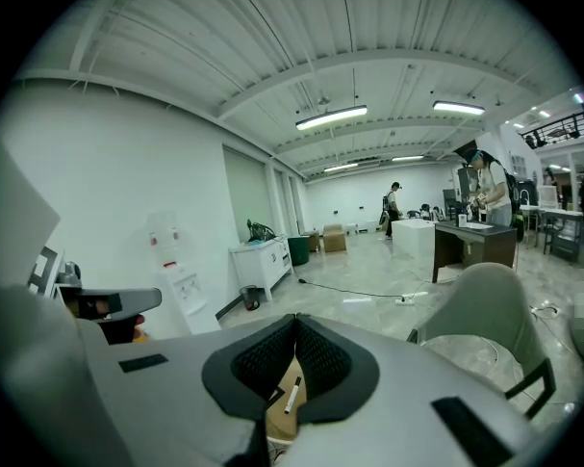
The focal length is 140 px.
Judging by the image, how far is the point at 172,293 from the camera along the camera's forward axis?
36.28 inches

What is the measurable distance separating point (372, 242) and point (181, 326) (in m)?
4.522

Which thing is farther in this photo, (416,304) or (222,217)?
(222,217)

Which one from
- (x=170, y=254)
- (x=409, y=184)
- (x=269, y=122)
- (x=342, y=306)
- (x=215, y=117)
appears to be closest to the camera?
(x=170, y=254)

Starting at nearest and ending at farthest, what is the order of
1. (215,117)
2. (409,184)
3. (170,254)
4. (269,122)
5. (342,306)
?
(170,254) → (342,306) → (215,117) → (269,122) → (409,184)

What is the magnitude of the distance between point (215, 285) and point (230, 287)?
0.842 feet

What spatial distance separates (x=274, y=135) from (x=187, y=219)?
2.567 metres

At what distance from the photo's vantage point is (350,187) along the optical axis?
5.320 metres

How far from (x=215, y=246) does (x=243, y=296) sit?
2.442ft

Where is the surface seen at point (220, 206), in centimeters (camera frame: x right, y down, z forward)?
(-99.6, -38.4, 193.0)

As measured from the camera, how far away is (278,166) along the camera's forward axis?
155.40 inches

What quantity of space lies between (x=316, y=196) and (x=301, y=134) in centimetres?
301.2

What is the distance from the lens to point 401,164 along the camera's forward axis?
4473 millimetres

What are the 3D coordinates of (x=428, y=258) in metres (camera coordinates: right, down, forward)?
(2.416, 0.408, 1.968)

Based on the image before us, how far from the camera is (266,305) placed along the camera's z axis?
177.9cm

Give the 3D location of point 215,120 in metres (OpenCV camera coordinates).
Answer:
(-1.109, -1.651, 1.721)

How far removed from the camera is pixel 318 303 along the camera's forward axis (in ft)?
5.289

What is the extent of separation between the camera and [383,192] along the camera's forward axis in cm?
497.2

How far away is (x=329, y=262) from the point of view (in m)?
3.006

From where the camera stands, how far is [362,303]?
55.50 inches

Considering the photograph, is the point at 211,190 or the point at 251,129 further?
the point at 251,129

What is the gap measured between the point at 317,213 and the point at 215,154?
4.580m

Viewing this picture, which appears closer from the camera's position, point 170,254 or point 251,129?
point 170,254
